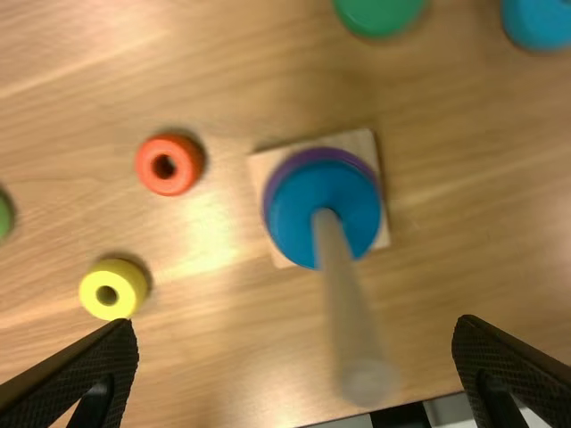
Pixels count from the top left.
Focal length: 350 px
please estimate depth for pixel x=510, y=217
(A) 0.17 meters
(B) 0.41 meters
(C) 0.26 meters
(C) 0.26 meters
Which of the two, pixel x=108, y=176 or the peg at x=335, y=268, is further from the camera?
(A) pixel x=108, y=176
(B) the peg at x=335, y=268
(A) pixel x=108, y=176
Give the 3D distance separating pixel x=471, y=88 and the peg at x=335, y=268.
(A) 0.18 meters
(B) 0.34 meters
(A) 0.18 meters
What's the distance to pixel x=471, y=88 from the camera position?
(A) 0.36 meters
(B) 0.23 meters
(B) 0.23 meters
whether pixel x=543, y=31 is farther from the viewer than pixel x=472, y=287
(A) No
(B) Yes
(A) No
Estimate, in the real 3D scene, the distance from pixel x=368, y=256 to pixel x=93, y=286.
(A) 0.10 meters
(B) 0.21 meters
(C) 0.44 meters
(B) 0.21 meters
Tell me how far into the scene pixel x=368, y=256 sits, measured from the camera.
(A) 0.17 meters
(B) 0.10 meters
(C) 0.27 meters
(C) 0.27 meters
